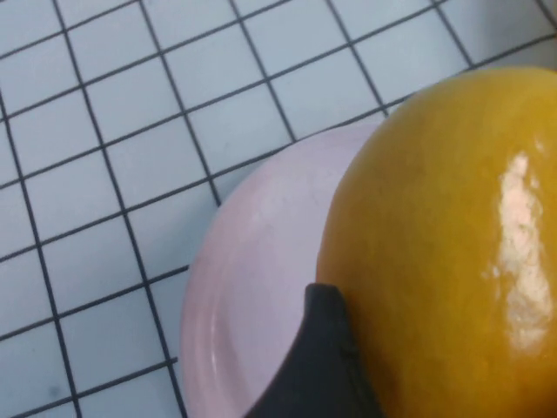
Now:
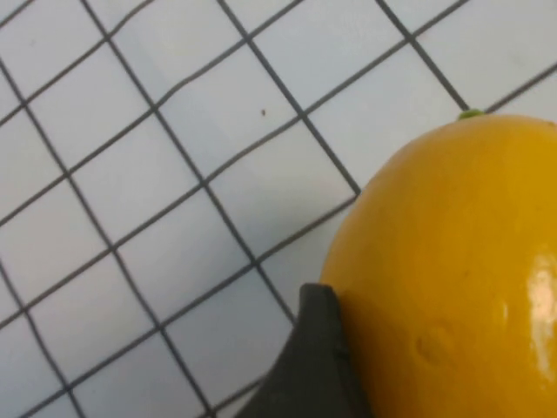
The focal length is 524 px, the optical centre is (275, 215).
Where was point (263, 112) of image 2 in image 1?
out of view
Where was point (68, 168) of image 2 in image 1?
out of view
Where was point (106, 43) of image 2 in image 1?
out of view
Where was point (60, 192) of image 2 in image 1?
out of view
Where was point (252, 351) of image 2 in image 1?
[411, 75]
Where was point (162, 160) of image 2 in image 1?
out of view
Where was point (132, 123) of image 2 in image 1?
out of view
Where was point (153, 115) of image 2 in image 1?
out of view
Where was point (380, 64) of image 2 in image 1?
out of view
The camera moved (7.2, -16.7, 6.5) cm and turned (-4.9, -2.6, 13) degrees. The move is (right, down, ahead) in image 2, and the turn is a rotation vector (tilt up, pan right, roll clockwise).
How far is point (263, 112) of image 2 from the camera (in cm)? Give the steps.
Same point in image 1: out of view, so can't triangulate
Depth by eye: about 21.4 cm
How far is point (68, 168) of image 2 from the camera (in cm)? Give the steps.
Same point in image 1: out of view, so can't triangulate
Depth by eye: about 23.6 cm
